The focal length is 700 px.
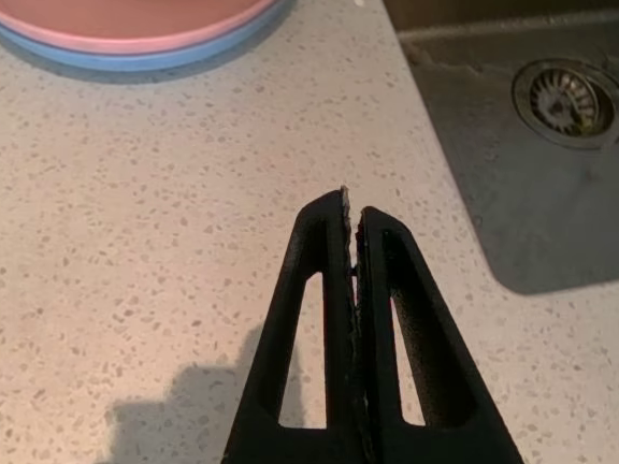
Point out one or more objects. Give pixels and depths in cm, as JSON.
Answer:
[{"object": "grey-blue plate", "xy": [126, 61], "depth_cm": 32.6}]

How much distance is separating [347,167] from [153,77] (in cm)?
10.5

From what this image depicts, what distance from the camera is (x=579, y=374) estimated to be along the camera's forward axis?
0.274 meters

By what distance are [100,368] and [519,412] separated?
0.513ft

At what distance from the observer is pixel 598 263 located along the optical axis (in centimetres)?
57.1

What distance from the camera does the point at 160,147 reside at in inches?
12.46

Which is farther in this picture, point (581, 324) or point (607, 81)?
point (607, 81)

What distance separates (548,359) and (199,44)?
0.679 feet

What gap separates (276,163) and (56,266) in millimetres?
105

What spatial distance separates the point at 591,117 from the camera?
66.0 centimetres

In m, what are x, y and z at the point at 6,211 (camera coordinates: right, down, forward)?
(-0.126, -0.008, 0.290)

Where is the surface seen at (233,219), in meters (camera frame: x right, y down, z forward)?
(-0.032, -0.005, 0.298)

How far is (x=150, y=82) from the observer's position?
13.31 inches

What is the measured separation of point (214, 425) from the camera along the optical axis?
0.248 m

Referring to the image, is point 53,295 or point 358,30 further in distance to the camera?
point 358,30

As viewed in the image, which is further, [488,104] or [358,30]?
[488,104]

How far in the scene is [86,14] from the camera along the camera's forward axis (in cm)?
35.4

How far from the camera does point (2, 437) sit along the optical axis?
23.9cm
